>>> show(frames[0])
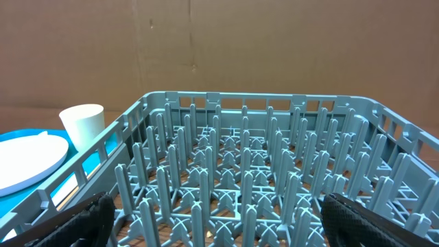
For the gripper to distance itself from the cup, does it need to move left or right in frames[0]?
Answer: right
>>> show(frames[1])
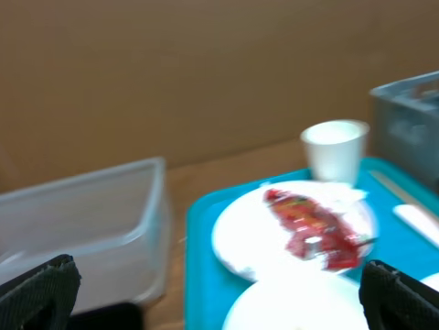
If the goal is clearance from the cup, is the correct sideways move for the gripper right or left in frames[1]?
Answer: left
